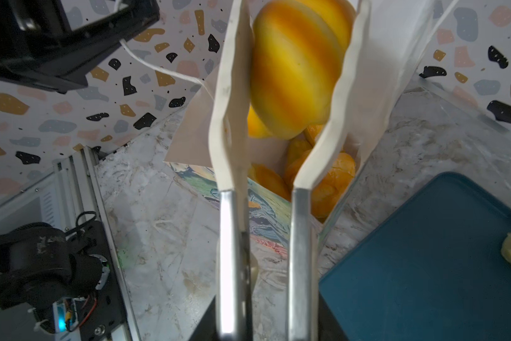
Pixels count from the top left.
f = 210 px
The flat dark-teal tray seen at column 427, row 280 lies roughly 13 inches from the fingertips.
